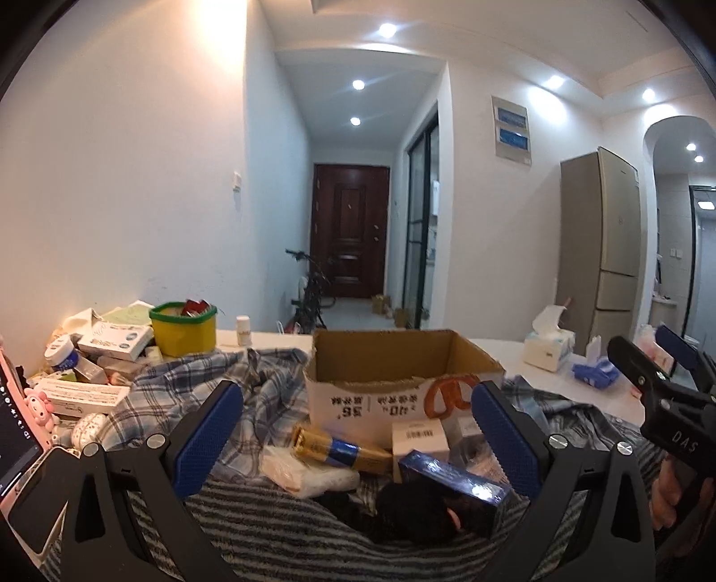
The spot at pixel column 253, row 149 appears at a camera distance of 1.43 metres.
The estimated depth of the spot at pixel column 495, row 249 from the camera is 1.64 metres.
From the viewpoint of this photo, the spot at pixel column 370, row 90 is 2.01 metres away.
